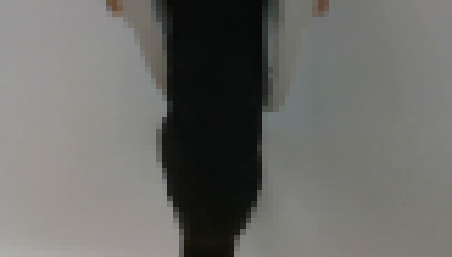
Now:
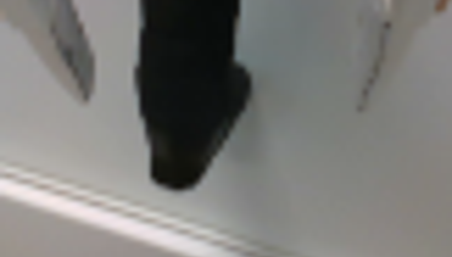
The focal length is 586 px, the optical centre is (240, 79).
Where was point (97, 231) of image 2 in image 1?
out of view
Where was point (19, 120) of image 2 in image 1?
out of view
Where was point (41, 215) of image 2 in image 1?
out of view
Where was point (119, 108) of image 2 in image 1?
out of view
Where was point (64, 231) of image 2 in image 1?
out of view
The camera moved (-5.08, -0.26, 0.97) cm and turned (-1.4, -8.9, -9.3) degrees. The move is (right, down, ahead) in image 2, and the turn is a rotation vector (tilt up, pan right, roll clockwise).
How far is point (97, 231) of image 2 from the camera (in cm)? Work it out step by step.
Same point in image 1: out of view, so can't triangulate
Depth by eye ≈ 34.6 cm
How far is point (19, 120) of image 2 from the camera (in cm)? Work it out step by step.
Same point in image 1: out of view, so can't triangulate
Depth by eye ≈ 34.1 cm
